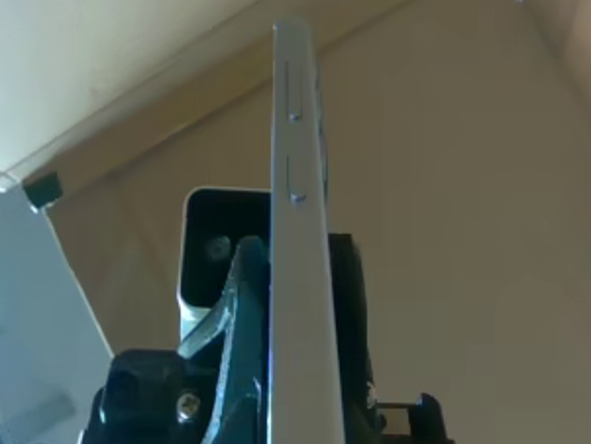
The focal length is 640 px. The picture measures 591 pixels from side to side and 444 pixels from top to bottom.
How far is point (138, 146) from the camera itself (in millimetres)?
970

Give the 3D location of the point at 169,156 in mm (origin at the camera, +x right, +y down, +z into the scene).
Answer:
(-188, -100, 958)

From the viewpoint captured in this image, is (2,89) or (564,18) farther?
(2,89)

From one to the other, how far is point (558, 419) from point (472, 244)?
22.8 cm

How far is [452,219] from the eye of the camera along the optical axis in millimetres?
816

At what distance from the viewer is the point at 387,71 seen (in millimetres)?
855

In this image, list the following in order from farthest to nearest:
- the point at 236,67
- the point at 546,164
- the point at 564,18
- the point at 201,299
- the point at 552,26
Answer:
the point at 236,67
the point at 546,164
the point at 552,26
the point at 564,18
the point at 201,299

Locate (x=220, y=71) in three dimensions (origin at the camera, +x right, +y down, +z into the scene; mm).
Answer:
(-109, -222, 933)

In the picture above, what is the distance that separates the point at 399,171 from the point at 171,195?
1.121 ft

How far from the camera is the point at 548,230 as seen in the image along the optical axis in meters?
0.78

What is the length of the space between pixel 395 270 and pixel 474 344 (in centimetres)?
13.3

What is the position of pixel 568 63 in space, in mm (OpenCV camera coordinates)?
(328, -190, 751)

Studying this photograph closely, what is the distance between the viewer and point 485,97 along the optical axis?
2.669ft

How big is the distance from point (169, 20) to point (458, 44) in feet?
1.25

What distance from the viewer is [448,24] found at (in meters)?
0.83

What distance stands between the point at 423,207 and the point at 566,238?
0.18m

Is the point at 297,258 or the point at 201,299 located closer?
the point at 297,258

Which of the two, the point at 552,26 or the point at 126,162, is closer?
the point at 552,26

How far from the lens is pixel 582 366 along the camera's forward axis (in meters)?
0.75

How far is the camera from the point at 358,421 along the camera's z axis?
83 mm

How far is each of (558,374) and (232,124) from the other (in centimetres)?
54.4

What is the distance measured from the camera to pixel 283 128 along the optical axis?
0.389 feet

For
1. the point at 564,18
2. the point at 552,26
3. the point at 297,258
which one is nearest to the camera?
the point at 297,258
